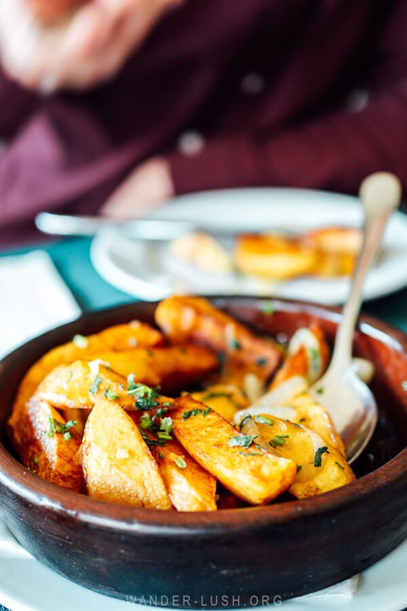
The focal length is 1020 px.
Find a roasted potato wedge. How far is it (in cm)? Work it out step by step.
Pixel: (79, 354)
Opposite edges: (8, 421), (142, 322)
Apparent size = √((142 - 8)² + (421 - 322)²) = 167 px
Real size ≈ 7.7 cm
Distance from the camera = focal length · real size / apparent size = 1020 · 7.7 / 167 = 47.0 cm
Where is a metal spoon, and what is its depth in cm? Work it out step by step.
Pixel: (341, 371)
Opposite edges: (347, 459), (382, 172)
Apparent size = √((382 - 347)² + (459 - 172)²) = 289 px
Real size ≈ 13.8 cm
Distance from the camera = focal length · real size / apparent size = 1020 · 13.8 / 289 = 48.7 cm
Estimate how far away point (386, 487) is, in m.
0.384
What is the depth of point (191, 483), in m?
0.387
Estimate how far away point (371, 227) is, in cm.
56.2
